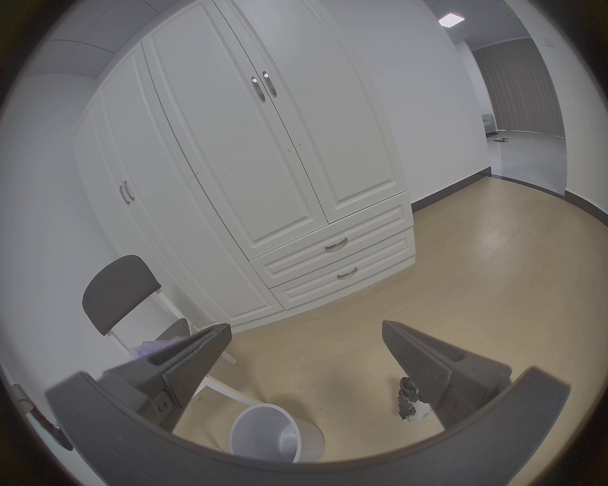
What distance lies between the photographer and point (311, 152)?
22.40 inches

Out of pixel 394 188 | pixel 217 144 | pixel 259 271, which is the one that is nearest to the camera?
pixel 217 144

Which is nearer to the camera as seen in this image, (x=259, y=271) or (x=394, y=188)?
(x=394, y=188)

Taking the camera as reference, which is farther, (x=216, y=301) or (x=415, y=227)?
(x=415, y=227)

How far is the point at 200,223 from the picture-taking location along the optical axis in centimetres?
64.5

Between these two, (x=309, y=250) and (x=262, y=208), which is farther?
(x=309, y=250)

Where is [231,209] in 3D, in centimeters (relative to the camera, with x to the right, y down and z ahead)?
(-30.1, -13.9, 63.4)

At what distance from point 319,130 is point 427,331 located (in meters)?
0.89

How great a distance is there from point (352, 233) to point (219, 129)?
689 millimetres

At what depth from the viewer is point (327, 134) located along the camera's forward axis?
541 mm

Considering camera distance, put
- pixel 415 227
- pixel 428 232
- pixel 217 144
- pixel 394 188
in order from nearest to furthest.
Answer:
1. pixel 217 144
2. pixel 394 188
3. pixel 428 232
4. pixel 415 227

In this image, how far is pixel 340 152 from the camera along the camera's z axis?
1.878 ft

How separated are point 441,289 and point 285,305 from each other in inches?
31.81

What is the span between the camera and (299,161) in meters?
0.58

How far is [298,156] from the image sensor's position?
22.51 inches

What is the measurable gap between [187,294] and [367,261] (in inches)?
40.01

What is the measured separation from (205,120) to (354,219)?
0.73 m

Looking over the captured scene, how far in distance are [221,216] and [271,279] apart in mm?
378

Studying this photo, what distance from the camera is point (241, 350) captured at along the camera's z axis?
0.84 meters

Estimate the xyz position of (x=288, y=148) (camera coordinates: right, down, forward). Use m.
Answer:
(-0.060, -0.351, 0.555)

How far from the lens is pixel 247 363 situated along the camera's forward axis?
2.450 feet

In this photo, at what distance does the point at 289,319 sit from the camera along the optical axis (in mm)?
928

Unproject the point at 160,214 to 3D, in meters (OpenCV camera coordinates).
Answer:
(-0.671, -0.132, 0.604)
